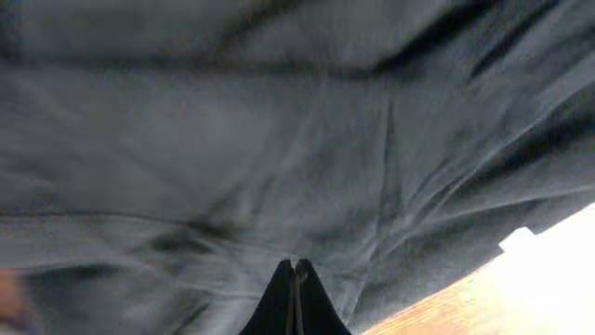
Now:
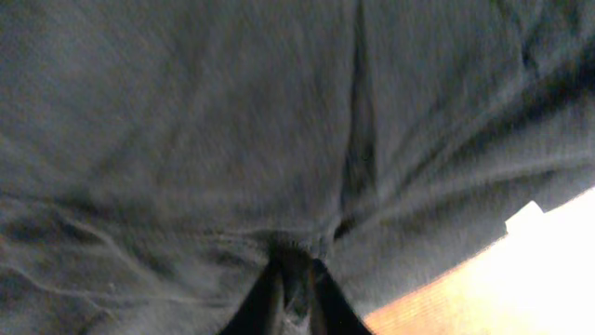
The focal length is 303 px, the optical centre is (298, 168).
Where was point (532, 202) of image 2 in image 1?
[522, 226]
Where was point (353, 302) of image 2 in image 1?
[386, 303]
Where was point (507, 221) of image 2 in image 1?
[501, 243]
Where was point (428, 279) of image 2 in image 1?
[443, 285]
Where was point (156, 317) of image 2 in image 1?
[236, 311]
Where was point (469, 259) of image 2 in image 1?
[475, 270]
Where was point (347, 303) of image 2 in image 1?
on the gripper
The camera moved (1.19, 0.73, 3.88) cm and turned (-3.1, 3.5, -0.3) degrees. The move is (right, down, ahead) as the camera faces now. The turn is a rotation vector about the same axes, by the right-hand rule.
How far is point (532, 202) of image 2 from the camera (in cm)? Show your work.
Match in image 1: (522, 226)
Lens distortion: small
With the camera's turn undone = (522, 226) rotated by (3.1, -3.5, 0.3) degrees = (493, 208)
Shift in x = 493 − 532 = -39 px
Pixels from centre = 493 − 298 = 195 px
Depth = (focal length × move right − pixels from centre × move ahead) / shift = (303 × 1.19 − 195 × 3.88) / (-39) = (360.57 − 756.6) / (-39) = -396.03 / (-39) = 10.2 cm
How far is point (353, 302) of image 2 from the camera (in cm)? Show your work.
Match in image 1: (386, 303)
Lens distortion: small
With the camera's turn undone = (386, 303) rotated by (3.1, -3.5, 0.3) degrees = (364, 282)
Shift in y = 282 − 302 = -20 px
Pixels from centre = 282 − 168 = 114 px
Depth = (focal length × move down − pixels from centre × move ahead) / shift = (303 × 0.73 − 114 × 3.88) / (-20) = (221.19 − 442.32) / (-20) = -221.13 / (-20) = 11.1 cm
